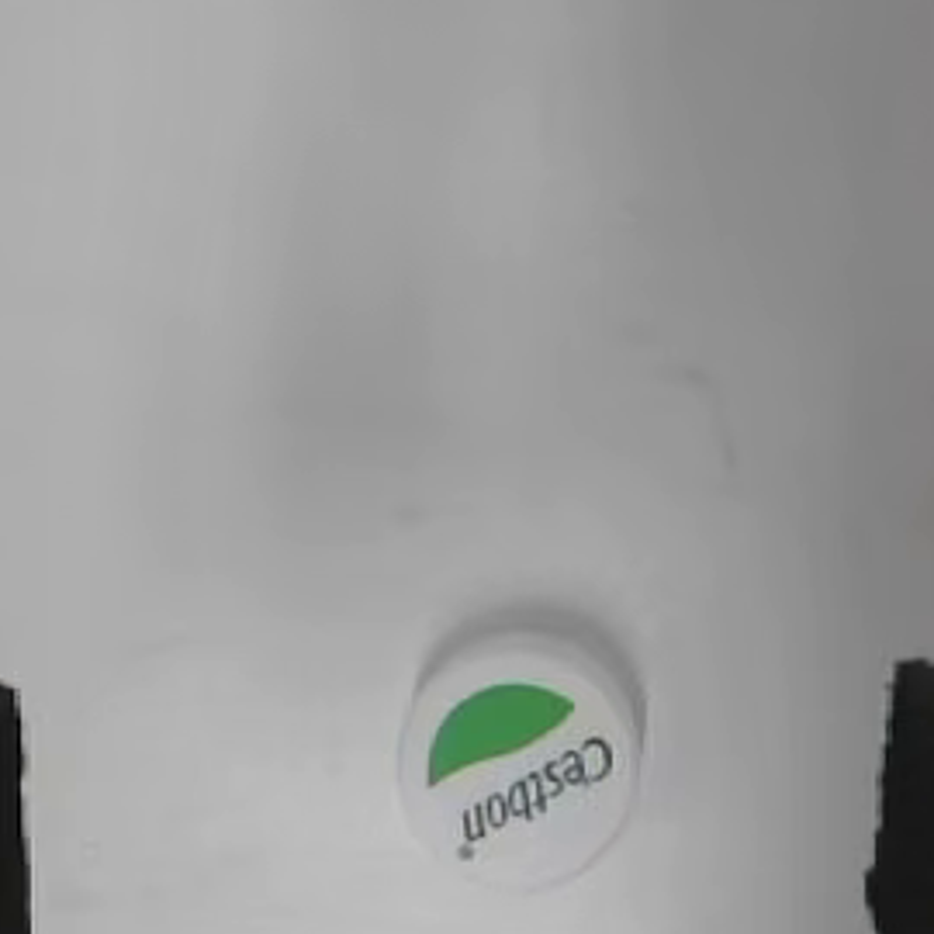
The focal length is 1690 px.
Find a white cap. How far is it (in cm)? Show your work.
Position in the image: (520, 745)
Endpoints: (505, 887), (538, 626)
Size in the image = √((538 − 505)² + (887 − 626)²) = 263 px
True size ≈ 3.1 cm
Depth = focal length × true size / size in the image = 1690 × 3.1 / 263 = 19.9 cm
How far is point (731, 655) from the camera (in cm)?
21.4
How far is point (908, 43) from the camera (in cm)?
20.9
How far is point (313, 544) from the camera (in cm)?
21.8
